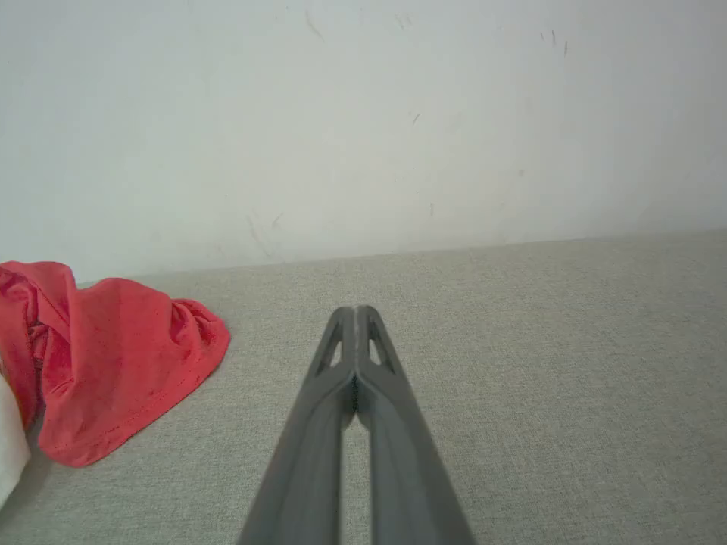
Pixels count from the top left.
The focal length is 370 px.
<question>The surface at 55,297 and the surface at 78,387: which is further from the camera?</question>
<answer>The surface at 55,297.</answer>
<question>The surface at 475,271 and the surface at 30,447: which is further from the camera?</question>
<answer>The surface at 475,271.</answer>
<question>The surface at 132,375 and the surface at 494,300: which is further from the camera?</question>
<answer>The surface at 494,300.</answer>
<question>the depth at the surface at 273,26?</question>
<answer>About 406 mm.</answer>
